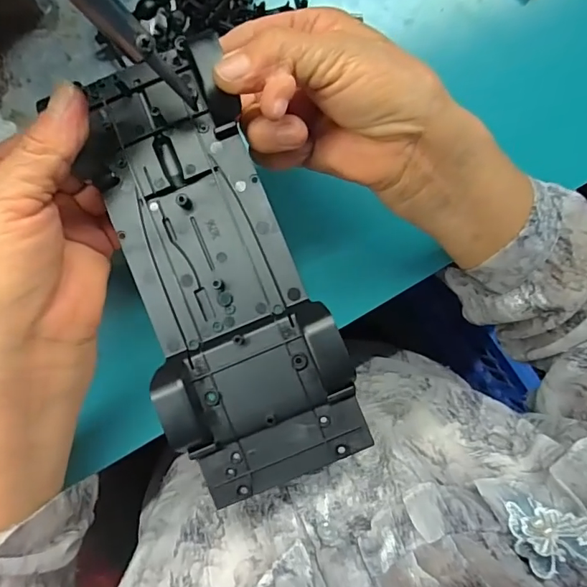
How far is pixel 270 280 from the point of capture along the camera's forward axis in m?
0.21

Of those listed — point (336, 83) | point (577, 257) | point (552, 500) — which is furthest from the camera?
point (577, 257)

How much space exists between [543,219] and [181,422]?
213 millimetres

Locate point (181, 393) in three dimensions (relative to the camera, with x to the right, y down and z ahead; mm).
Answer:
(-46, 41, 195)

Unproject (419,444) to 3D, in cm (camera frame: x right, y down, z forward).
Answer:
(7.0, 8.4, 26.5)

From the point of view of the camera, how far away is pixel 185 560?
24.9 centimetres

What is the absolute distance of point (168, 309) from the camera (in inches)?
8.40

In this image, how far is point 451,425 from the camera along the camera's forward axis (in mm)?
273

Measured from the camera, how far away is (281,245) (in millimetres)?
212

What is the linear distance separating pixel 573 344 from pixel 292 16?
0.25 m

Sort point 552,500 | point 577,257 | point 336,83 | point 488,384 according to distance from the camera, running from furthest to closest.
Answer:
point 488,384 > point 577,257 > point 552,500 > point 336,83

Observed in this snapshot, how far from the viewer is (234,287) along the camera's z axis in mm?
212

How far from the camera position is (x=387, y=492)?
0.24 m

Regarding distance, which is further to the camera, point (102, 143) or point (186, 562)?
point (186, 562)

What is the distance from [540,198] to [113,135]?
8.73 inches

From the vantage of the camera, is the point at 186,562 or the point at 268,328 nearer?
the point at 268,328

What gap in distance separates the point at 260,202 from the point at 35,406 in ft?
0.44

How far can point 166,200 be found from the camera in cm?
21.6

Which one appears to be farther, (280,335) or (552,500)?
(552,500)

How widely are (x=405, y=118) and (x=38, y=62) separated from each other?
0.23 metres

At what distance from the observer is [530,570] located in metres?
0.20

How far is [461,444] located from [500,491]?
33 mm

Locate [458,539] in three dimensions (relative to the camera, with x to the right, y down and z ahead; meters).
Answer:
(0.073, 0.109, 0.212)
